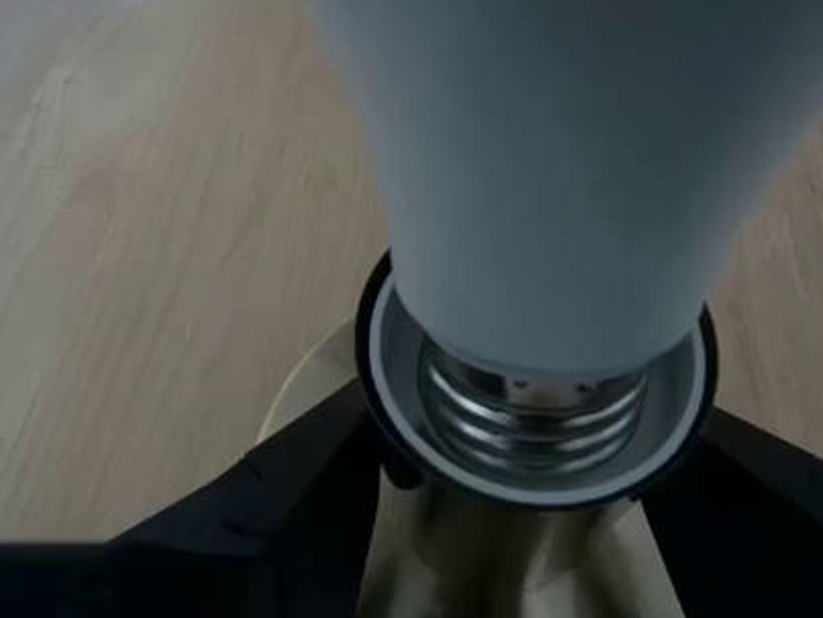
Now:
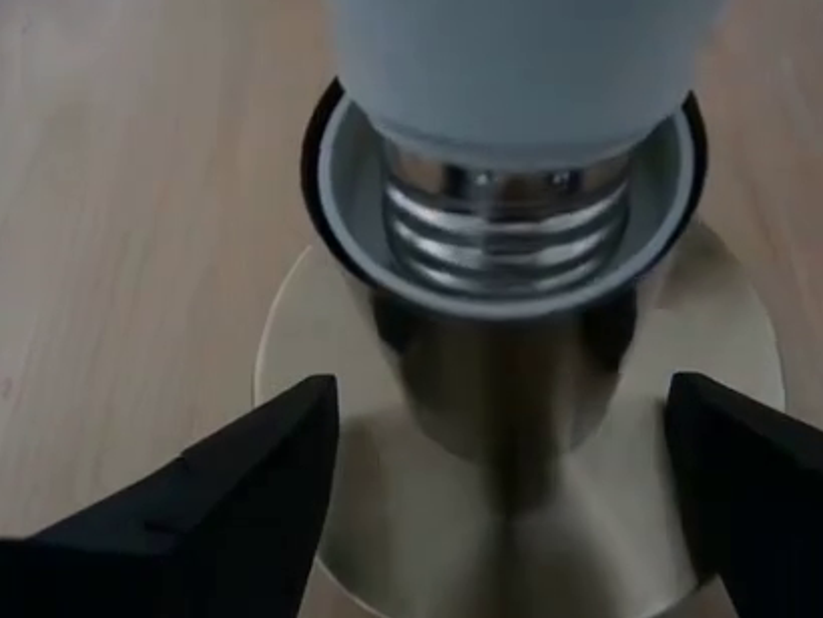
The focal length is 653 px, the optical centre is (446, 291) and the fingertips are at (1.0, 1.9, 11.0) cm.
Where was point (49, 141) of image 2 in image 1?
[74, 198]
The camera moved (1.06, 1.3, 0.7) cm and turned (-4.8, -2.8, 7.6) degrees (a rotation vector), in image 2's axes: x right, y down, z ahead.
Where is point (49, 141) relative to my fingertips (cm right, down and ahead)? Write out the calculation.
Same point in image 1: (74, 198)
Lens distortion: small
Corrected for the turn = (74, 198) rotated by (4.8, 2.8, -7.6) degrees = (99, 192)
Disparity in y = 192 - 141 = 51 px
Pixels from centre = 192 - 291 = -99 px
Depth = (focal length * move down - pixels from centre * move ahead) / disparity = (653 * 1.3 - (-99) * 0.7) / 51 = (848.9 - (-69.3)) / 51 = 918.2 / 51 = 18.0 cm
Right of the camera ~ -11.1 cm
Down from the camera ~ -4.2 cm
From the fingertips = (right, down, depth) - fingertips = (-11.1, -4.2, 18.0) - (1.0, 1.9, 11.0) = (-12.1, -6.1, 7.0) cm
Between the fingers? no
